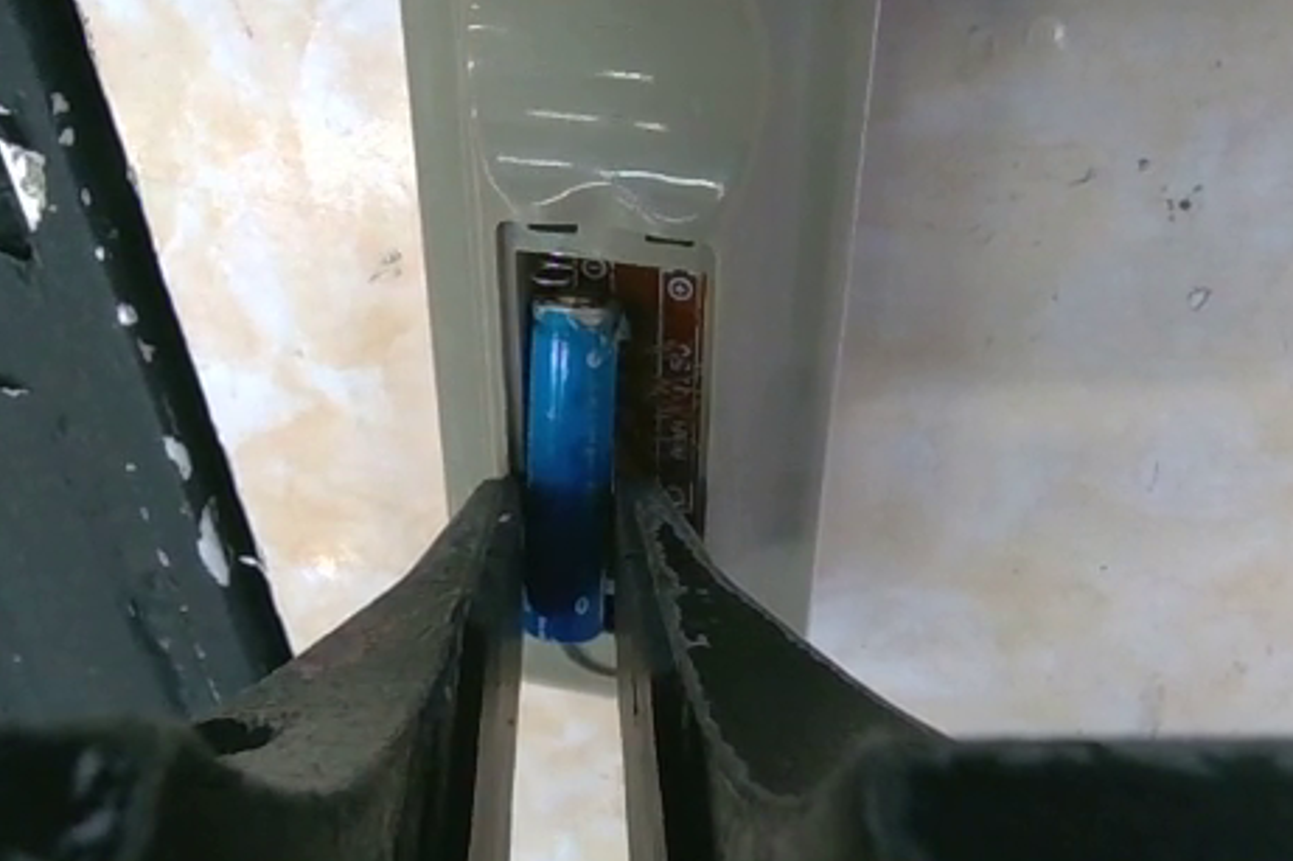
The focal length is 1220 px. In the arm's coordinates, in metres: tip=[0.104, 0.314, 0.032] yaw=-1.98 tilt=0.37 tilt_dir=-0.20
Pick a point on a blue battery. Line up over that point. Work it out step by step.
Blue battery: at (573, 326)
Going straight down, the gripper lands at: (571, 517)
Gap right in the image ≈ 0.001 m
Gap up in the image ≈ 0.029 m
Image right, in the arm's axes = (cos(yaw), sin(yaw)) = (cos(-1.98), sin(-1.98)) = (-0.398, -0.917)
Image up, in the arm's axes = (-sin(yaw), cos(yaw)) = (0.917, -0.398)
Move = gap right * image right + gap up * image up = 0.001 * (-0.398, -0.917) + 0.029 * (0.917, -0.398) = (0.026, -0.012) m
Goal = tip + move = (0.104, 0.314) + (0.026, -0.012) = (0.130, 0.302) m
Distance to move = sqrt(0.026^2 + (-0.012)^2) = 0.029 m
Lined up already (within 0.02 m)? 0.029 >= 0.02, so no
